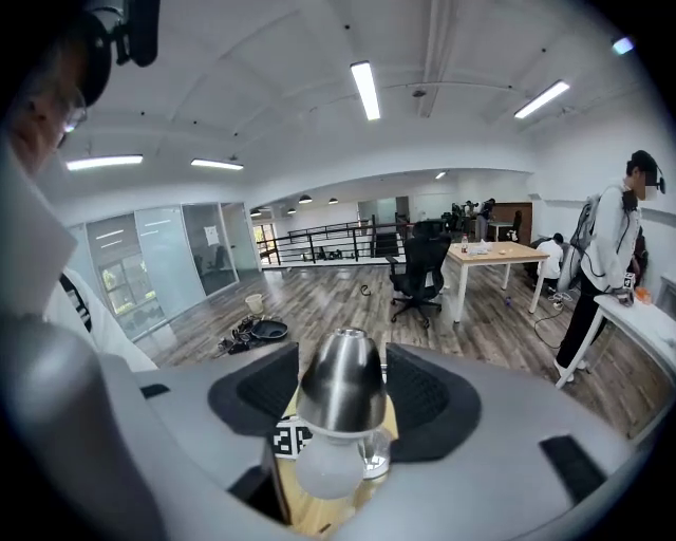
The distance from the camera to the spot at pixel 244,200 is 457 centimeters.
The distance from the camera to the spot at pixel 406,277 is 160 centimeters.
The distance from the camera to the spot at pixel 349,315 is 207 centimeters.
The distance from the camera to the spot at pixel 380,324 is 179 centimeters.
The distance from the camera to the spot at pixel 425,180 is 449 centimeters.
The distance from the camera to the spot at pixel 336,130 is 312 centimeters.
